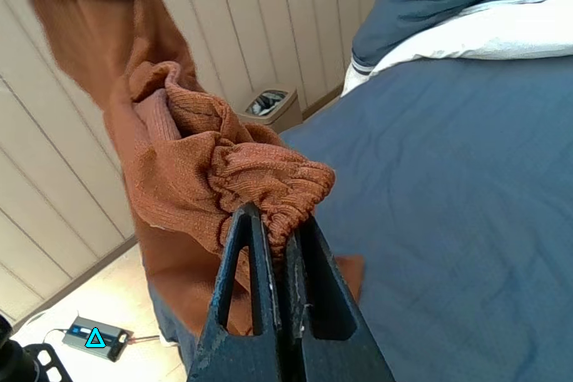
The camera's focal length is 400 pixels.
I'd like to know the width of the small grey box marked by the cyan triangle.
0.1 meters
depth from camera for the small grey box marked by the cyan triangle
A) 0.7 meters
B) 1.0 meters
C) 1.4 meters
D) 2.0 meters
C)
